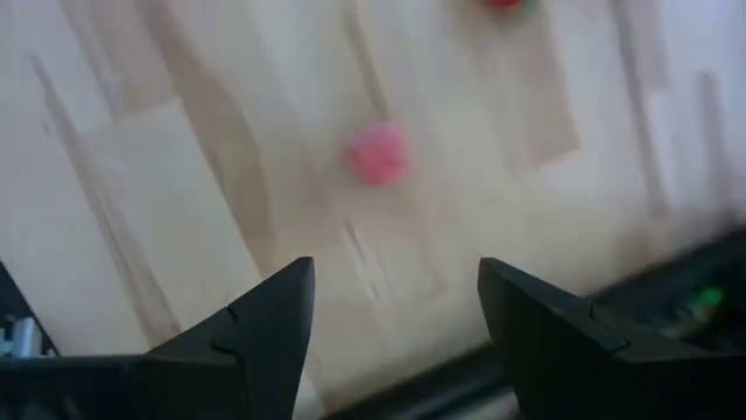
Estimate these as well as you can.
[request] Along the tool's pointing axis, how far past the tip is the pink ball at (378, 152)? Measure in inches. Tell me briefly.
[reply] Roughly 3.2 in.
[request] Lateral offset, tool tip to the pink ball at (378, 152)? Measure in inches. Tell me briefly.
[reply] About 0.3 in left, I think.
